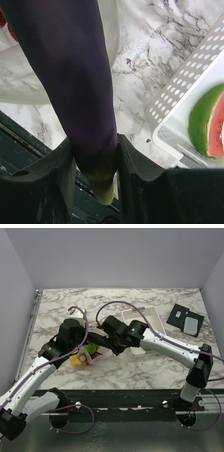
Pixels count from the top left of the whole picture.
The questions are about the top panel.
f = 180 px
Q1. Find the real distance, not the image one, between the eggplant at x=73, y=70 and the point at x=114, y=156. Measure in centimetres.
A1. 6.4 centimetres.

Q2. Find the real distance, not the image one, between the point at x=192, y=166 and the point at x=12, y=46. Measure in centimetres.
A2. 32.3 centimetres.

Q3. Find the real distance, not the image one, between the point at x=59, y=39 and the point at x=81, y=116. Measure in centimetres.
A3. 4.1 centimetres.

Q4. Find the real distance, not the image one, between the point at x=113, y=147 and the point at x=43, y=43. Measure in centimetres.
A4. 7.4 centimetres.

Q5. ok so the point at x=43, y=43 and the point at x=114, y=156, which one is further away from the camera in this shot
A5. The point at x=114, y=156.

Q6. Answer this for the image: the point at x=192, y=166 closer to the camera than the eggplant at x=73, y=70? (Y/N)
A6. N.

